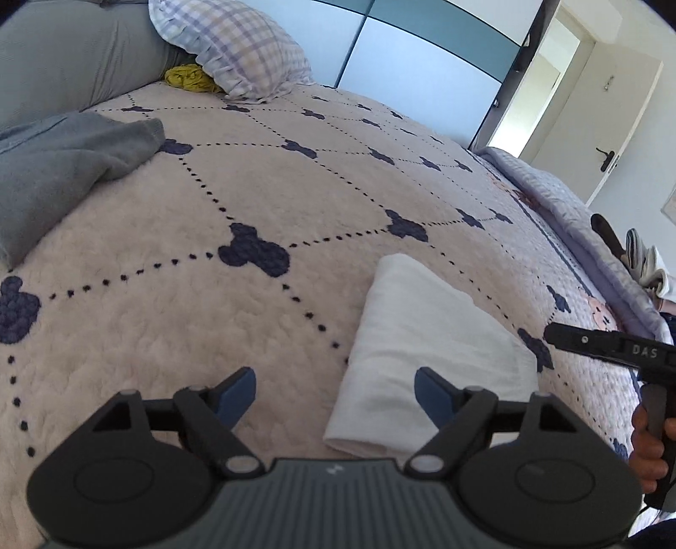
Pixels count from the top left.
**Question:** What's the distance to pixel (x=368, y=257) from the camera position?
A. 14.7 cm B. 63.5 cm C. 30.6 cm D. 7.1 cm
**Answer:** C. 30.6 cm

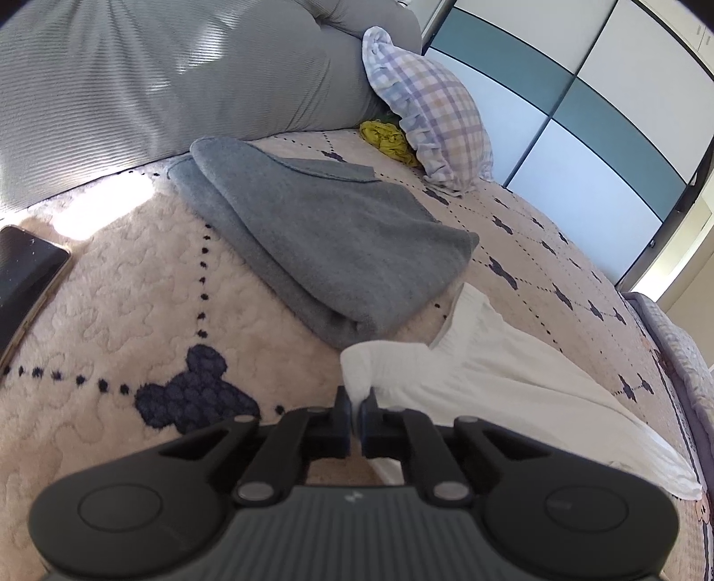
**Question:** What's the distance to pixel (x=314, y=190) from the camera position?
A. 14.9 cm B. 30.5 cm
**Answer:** B. 30.5 cm

